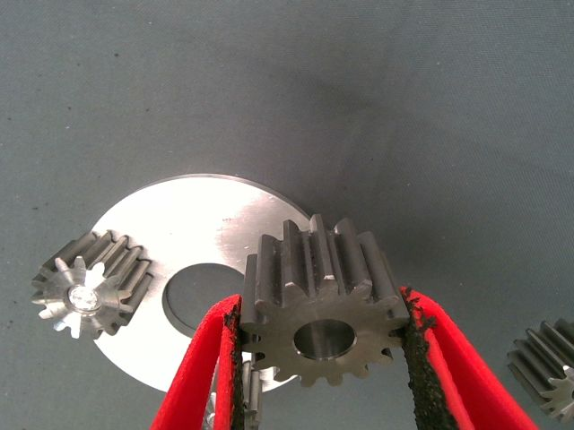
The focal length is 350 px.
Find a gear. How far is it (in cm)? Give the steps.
Pixel: (324, 313)
Edge pixels: (243, 300), (402, 300)
Size in the image = 402 - 243 = 159 px
Actual size ~ 3.8 cm
Depth = focal length * actual size / size in the image = 350 * 3.8 / 159 = 8.4 cm
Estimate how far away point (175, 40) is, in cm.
14.3
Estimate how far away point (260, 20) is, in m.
0.14
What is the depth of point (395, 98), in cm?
15.8
